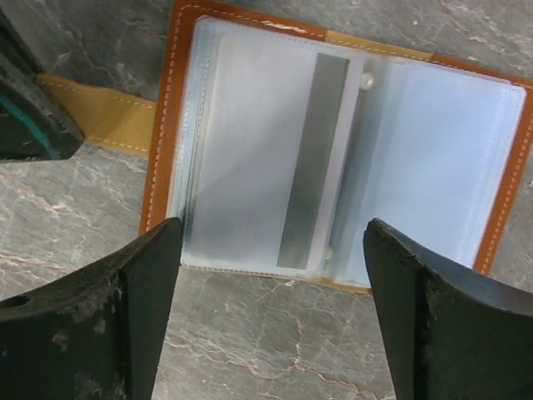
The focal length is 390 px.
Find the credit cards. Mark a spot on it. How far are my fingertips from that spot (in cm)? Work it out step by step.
Where the fingertips would meet: pixel (271, 228), depth ≈ 14.9 cm
Credit cards: pixel (309, 161), depth ≈ 15.4 cm
Ahead = object depth − fingertip depth = 15.4 − 14.9 = 0.5 cm
Right of the fingertips ≈ 1.5 cm
Down from the fingertips ≈ -2.6 cm
Total distance = √(ahead² + right² + down²) = √(0.5² + 1.5² + (-2.6)²) = 3.0 cm
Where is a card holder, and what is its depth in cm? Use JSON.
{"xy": [164, 131], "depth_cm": 15.0}
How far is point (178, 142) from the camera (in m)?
0.150
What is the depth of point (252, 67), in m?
0.144
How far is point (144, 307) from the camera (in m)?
0.107
